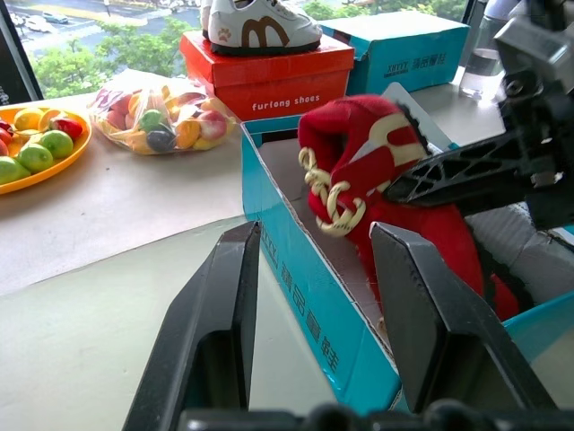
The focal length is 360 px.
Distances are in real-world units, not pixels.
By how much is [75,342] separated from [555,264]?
0.289 metres

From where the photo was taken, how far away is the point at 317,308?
18.7 centimetres

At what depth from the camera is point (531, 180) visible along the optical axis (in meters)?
0.168

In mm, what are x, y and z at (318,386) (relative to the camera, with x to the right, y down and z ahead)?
(18, 96, 200)

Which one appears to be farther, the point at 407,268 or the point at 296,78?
the point at 296,78

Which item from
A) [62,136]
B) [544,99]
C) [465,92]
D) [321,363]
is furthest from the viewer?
[465,92]

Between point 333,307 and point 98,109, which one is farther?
point 98,109

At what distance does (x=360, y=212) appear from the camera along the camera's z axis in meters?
0.199

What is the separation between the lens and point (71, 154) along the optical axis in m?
0.372

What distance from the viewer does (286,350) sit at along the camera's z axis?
21.6 cm

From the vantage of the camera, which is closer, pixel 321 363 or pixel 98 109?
pixel 321 363

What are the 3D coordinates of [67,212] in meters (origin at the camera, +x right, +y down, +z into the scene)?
(-0.205, -0.004, 0.330)

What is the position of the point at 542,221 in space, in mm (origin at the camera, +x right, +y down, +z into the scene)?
(125, 2, 170)

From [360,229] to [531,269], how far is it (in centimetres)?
10.2

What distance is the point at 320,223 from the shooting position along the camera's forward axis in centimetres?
21.9

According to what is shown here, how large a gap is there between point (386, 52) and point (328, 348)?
435 mm

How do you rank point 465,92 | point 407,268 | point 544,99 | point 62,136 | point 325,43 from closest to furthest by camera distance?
1. point 407,268
2. point 544,99
3. point 62,136
4. point 325,43
5. point 465,92

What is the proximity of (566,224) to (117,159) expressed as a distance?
0.402m

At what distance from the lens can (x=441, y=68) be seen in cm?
57.8

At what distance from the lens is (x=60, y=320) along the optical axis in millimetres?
236

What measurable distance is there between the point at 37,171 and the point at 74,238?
0.102 meters

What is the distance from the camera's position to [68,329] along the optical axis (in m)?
0.231

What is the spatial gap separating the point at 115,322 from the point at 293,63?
0.334 m
